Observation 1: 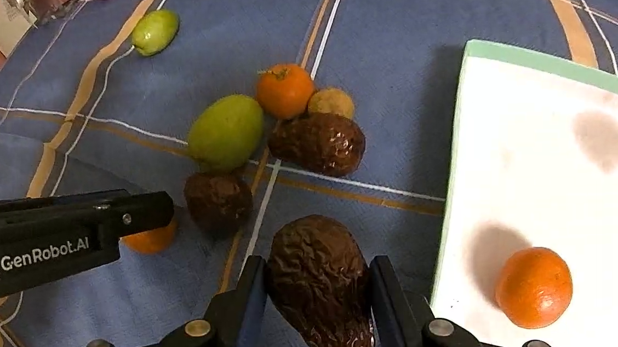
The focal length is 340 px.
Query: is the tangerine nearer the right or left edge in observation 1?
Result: Right
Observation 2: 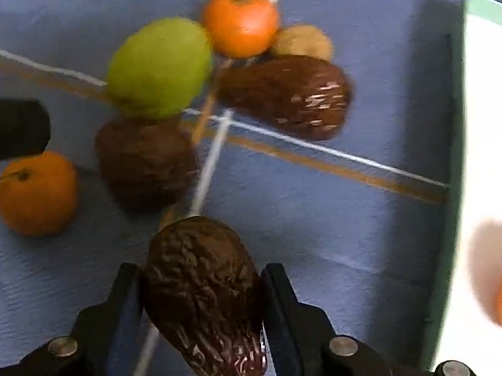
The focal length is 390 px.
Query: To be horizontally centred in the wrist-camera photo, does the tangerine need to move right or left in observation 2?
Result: Right
